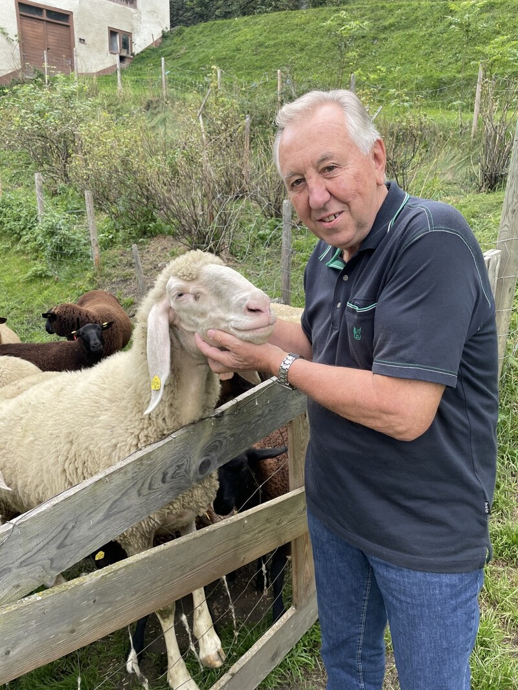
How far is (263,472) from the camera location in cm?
333

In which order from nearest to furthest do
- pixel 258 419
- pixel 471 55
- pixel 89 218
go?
pixel 258 419 < pixel 89 218 < pixel 471 55

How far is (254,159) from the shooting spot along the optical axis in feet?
30.7

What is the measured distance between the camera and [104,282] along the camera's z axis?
28.0 feet

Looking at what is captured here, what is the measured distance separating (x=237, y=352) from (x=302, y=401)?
2.13 feet

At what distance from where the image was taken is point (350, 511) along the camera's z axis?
1656mm

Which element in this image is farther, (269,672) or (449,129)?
(449,129)

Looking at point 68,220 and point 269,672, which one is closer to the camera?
point 269,672

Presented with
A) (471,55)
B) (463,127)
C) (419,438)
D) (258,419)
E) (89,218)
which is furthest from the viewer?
(471,55)

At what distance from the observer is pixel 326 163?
153 centimetres

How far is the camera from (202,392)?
240cm

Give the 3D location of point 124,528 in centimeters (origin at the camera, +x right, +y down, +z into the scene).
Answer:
(-43, 59, 161)

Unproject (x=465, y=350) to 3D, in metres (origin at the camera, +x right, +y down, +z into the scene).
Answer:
(0.59, 0.01, 1.41)

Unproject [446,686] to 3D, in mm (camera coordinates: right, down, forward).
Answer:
(584, 1064, 1548)

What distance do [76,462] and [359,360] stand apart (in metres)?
1.75

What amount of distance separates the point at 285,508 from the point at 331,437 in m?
0.76

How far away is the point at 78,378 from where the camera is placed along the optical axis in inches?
116

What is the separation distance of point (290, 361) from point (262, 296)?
19.5 inches

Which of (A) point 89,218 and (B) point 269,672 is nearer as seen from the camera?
(B) point 269,672

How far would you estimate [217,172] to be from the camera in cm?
780

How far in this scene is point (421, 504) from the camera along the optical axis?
1.48 metres

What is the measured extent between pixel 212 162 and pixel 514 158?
5557 millimetres

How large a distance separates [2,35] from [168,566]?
29154mm
